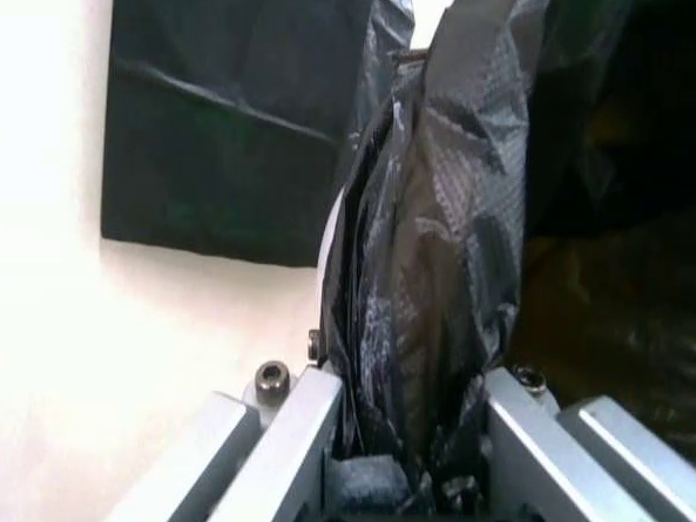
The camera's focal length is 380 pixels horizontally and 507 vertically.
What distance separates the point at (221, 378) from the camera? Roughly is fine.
About 0.51m

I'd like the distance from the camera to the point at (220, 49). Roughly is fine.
About 0.34m

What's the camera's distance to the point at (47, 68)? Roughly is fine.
About 0.30m

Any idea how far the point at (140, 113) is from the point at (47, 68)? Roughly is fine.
About 0.07m

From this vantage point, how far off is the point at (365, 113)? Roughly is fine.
About 0.44m

